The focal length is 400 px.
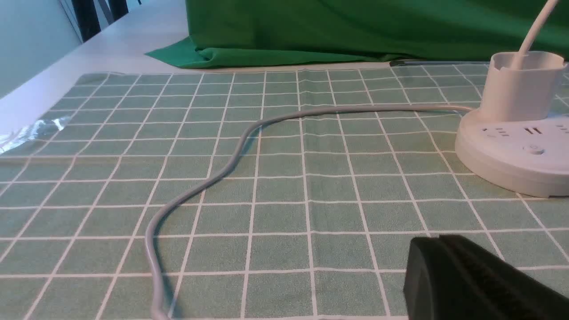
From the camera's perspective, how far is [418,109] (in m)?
0.499

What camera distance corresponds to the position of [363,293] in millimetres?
278

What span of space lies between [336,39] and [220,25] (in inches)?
7.46

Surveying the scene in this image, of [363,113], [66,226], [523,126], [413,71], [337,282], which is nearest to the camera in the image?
[337,282]

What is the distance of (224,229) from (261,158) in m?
0.110

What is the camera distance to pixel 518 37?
0.599 metres

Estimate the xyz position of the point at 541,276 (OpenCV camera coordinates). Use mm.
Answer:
(180, 79, 285)

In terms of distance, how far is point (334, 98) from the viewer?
1.758 feet

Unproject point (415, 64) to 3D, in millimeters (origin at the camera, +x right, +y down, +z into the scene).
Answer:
(200, -157, 626)

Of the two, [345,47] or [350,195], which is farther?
[345,47]

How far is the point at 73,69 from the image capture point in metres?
0.665

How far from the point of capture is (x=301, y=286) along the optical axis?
285 millimetres

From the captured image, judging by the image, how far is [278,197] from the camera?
0.369 m

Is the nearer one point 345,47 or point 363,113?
point 363,113

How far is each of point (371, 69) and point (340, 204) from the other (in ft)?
1.072

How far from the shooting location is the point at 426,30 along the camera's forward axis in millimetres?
609

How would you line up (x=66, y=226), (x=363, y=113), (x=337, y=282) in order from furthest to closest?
(x=363, y=113)
(x=66, y=226)
(x=337, y=282)

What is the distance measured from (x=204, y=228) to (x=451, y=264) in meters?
0.264

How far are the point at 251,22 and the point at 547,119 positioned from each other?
1.432 feet

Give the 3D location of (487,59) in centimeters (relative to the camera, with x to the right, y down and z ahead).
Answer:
(30.9, -16.3, 62.2)

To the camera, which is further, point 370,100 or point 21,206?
point 370,100

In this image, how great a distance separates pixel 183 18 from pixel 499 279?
0.931 meters

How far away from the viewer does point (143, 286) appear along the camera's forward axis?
0.955ft
